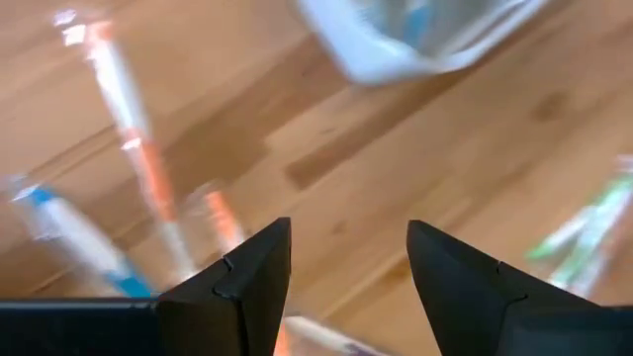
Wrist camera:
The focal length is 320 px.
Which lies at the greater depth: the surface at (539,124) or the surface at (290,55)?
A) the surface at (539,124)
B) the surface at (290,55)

A

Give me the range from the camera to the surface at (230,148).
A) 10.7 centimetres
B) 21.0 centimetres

B

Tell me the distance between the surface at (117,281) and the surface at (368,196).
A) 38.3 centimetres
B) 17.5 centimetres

B

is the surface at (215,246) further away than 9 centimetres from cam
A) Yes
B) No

A

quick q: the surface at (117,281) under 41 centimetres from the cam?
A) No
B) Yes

B

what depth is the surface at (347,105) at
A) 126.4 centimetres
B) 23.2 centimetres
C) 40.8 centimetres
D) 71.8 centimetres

B

